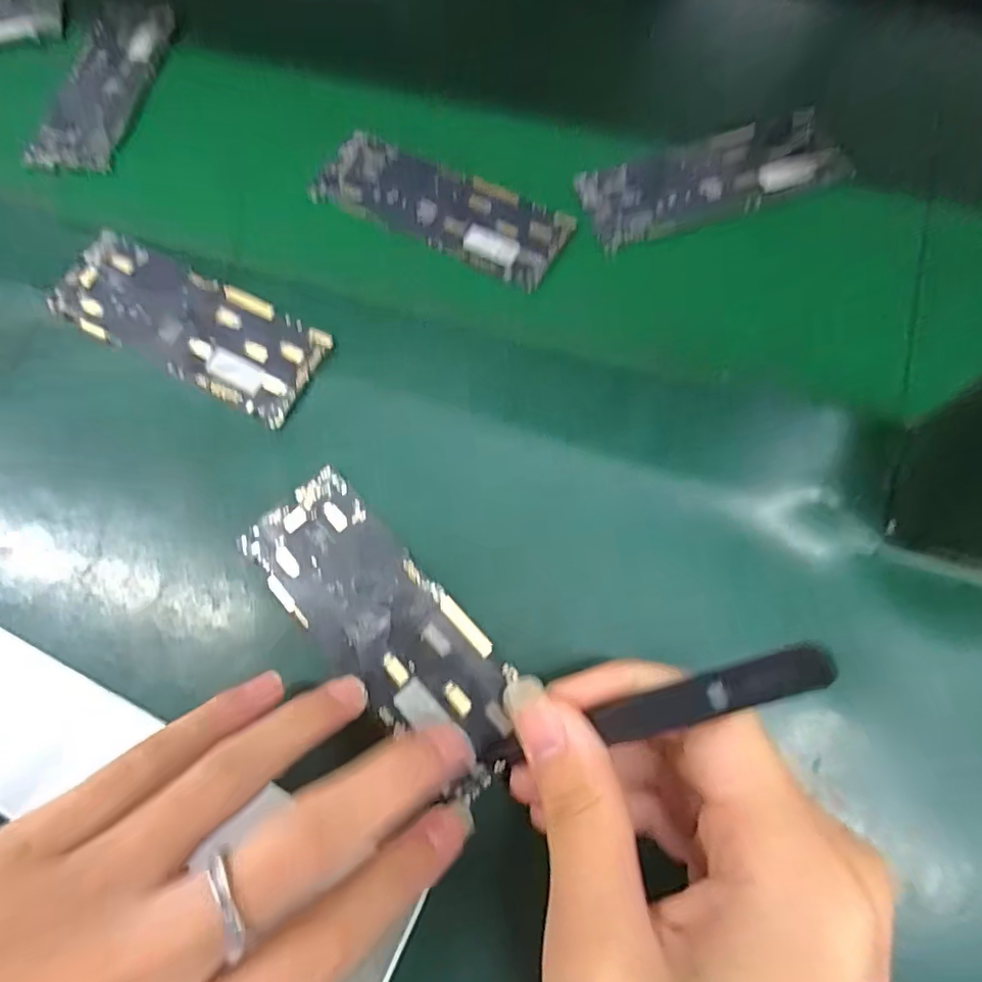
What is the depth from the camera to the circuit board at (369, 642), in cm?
21.3
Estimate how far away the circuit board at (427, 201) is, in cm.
28.4
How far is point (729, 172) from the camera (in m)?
0.275
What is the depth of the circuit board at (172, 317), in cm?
25.7
